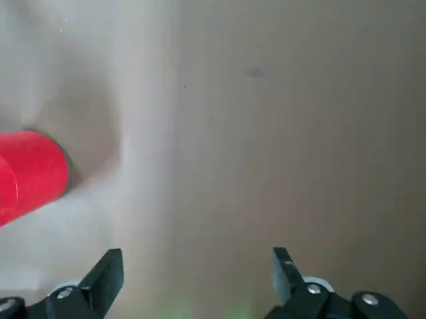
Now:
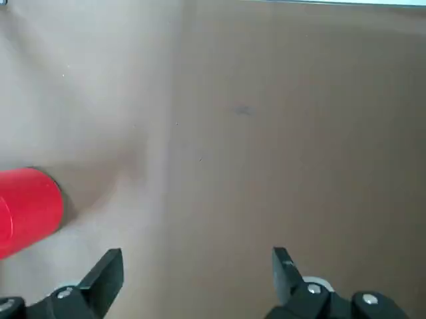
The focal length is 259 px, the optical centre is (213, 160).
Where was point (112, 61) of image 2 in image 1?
[115, 15]
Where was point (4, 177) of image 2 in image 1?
[4, 139]
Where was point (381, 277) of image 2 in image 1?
[388, 249]
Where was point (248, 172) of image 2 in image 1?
[259, 140]
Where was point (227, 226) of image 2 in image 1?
[235, 195]
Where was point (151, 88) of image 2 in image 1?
[157, 47]
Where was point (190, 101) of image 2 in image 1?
[200, 62]
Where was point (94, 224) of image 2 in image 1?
[99, 190]
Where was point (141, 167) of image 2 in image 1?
[147, 133]
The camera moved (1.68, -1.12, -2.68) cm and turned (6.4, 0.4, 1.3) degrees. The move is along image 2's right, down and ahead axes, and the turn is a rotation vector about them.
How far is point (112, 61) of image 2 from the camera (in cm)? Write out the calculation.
In image 1: (115, 15)
Lens distortion: small
Corrected for the turn = (115, 15) rotated by (-6.4, -0.4, -1.3) degrees = (115, 53)
Parallax in y = 53 - 61 = -8 px, too small to triangulate
Depth by eye ~ 61.9 cm
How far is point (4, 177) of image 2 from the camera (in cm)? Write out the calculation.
In image 1: (4, 139)
Lens distortion: small
Corrected for the turn = (4, 139) rotated by (-6.4, -0.4, -1.3) degrees = (1, 173)
Parallax in y = 173 - 177 = -4 px, too small to triangulate
Depth by eye ~ 52.3 cm
